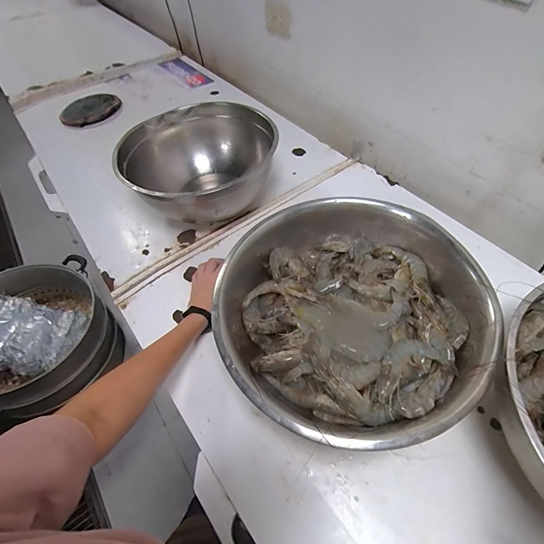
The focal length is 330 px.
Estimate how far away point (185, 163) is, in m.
0.651
